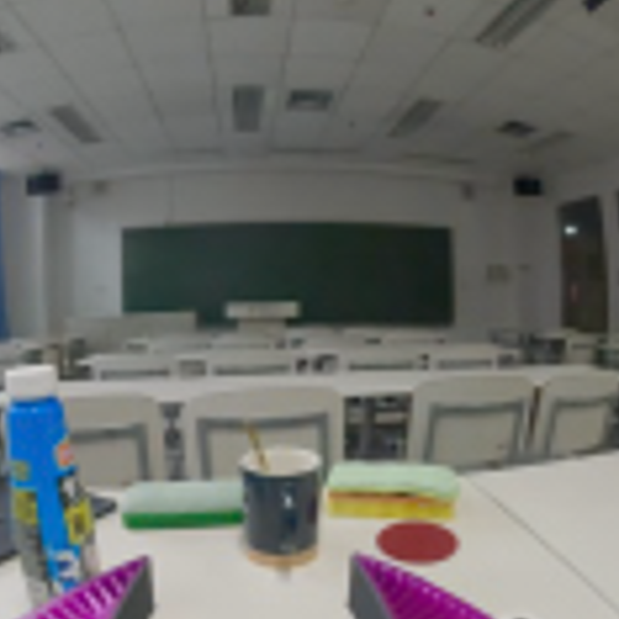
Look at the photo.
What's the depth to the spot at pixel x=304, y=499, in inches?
It's roughly 15.9 in from the lens.
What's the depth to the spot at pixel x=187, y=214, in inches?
It's roughly 251.0 in from the lens.
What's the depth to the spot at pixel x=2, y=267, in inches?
It's roughly 189.5 in from the lens.
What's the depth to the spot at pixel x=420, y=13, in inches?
It's roughly 114.5 in from the lens.
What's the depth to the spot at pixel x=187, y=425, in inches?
It's roughly 45.5 in from the lens.
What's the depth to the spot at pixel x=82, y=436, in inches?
It's roughly 40.2 in from the lens.
